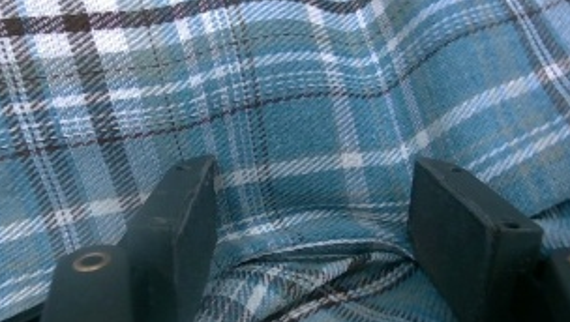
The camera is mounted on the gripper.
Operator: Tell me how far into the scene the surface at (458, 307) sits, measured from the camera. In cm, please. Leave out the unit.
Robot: 8.0
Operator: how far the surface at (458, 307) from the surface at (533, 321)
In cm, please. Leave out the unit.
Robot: 1.4
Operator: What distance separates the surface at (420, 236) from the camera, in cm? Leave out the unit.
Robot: 9.4
